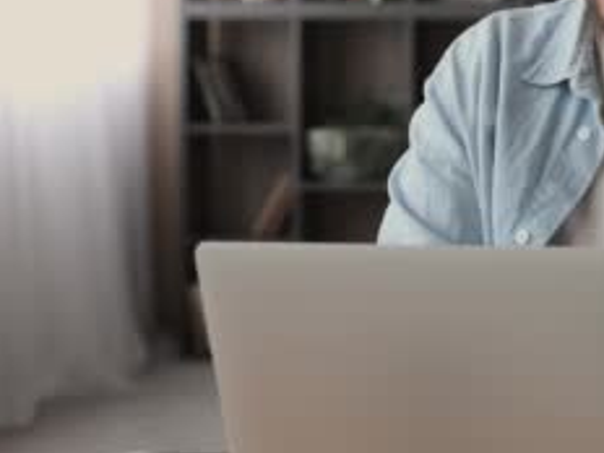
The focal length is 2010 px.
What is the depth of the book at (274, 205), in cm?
626.6
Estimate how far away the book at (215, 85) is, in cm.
627.7
